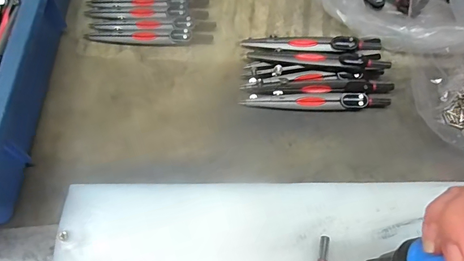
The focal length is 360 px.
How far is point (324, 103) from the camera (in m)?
0.33
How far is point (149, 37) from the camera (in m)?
0.37
